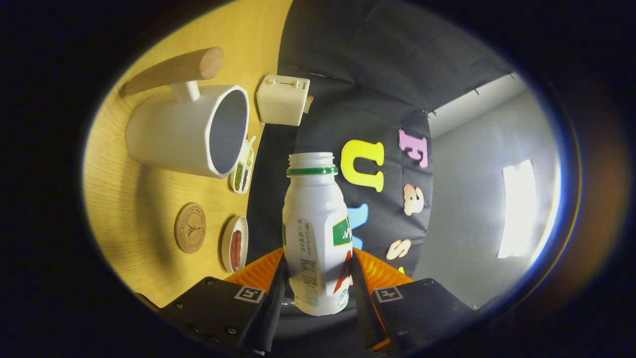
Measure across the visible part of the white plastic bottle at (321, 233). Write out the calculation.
Real span ≈ 4.8 cm
Endpoints: (283, 235), (351, 232)
Apparent span = √((351 - 283)² + (235 - 232)²) = 68 px
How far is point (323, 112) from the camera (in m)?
0.82
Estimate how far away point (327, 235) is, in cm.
9.9
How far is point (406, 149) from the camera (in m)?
0.93
